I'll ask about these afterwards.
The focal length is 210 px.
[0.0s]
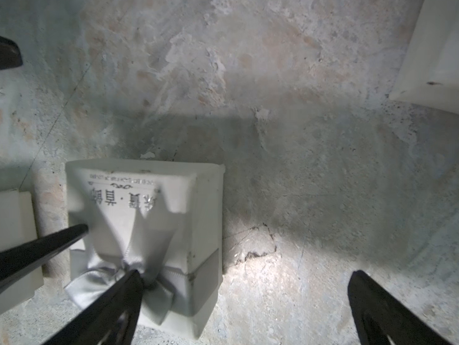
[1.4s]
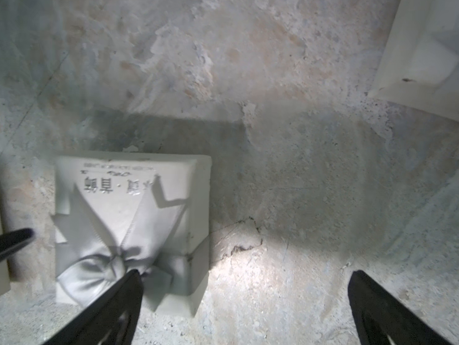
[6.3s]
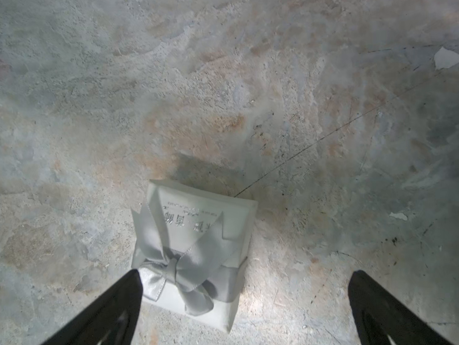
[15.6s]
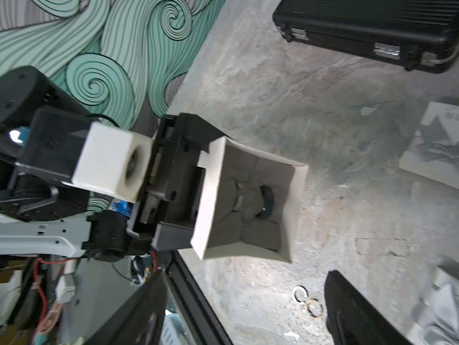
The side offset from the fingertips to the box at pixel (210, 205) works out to 2.3cm to the left.
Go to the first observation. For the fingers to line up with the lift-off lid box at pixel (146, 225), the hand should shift 4.8cm to the left.
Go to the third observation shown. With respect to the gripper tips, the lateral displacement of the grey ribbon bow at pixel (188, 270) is 3.4cm to the left.
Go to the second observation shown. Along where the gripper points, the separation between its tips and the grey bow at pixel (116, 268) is 0.9cm.
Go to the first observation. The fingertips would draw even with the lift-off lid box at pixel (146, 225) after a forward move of 1.6cm.
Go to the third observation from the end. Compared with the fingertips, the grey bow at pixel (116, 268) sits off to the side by 6.4cm to the left.
